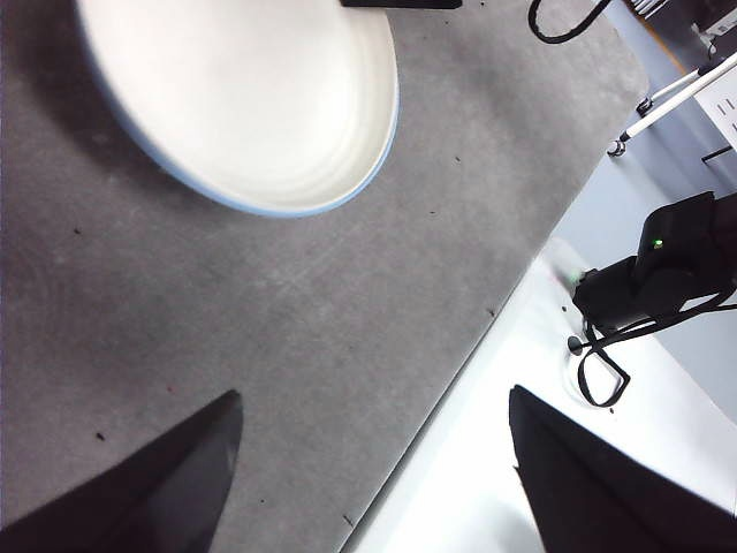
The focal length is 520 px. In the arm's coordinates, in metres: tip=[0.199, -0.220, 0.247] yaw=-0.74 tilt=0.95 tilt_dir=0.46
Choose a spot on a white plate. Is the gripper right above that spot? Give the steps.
White plate: at (242, 91)
Going straight down, the gripper lands at: (201, 498)
Error right in the image ≈ -0.023 m, ignoring height (the point only appears right of the landing spot because of the viewpoint)
Error up in the image ≈ 0.250 m
Image right, in the arm's axes = (cos(yaw), sin(yaw)) = (cos(-0.74), sin(-0.74)) = (0.738, -0.674)
Image up, in the arm's axes = (-sin(yaw), cos(yaw)) = (0.674, 0.738)
Move = error right * image right + error up * image up = -0.023 * (0.738, -0.674) + 0.250 * (0.674, 0.738) = (0.152, 0.200) m
Target = tip + move = (0.199, -0.220) + (0.152, 0.200) = (0.351, -0.020) m
Length of the move = sqrt(0.152^2 + 0.200^2) = 0.251 m
Lined up (within 0.02 m)? 0.251 >= 0.02, so no
